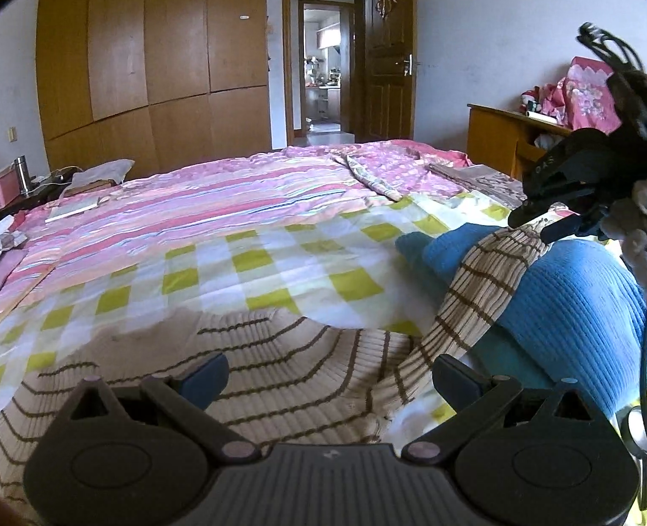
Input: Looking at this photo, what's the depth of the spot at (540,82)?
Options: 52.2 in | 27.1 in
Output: 52.2 in
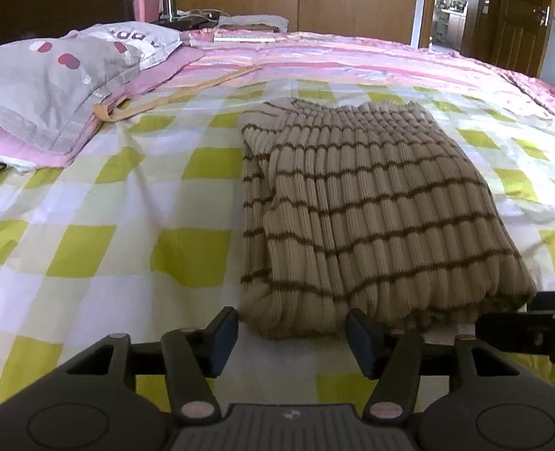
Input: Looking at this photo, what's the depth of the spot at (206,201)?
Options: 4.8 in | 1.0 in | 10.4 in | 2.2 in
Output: 10.4 in
